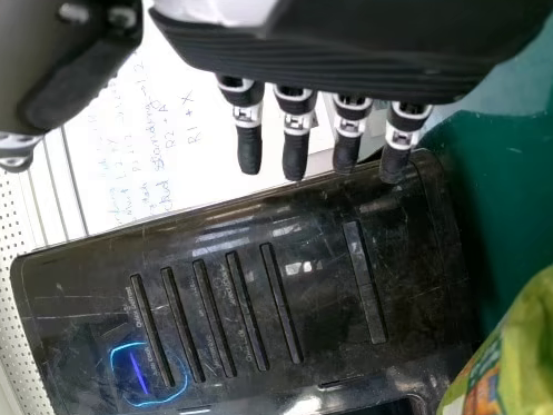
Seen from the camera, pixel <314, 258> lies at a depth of 20 centimetres.
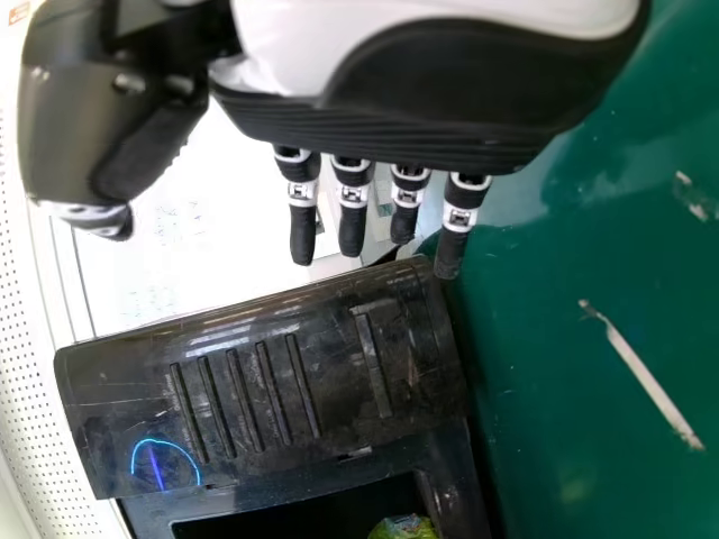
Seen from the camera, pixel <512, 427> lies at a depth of 23 centimetres.
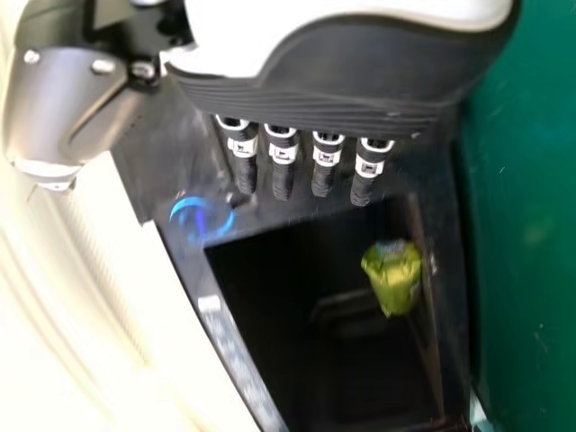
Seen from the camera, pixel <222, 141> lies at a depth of 23 centimetres.
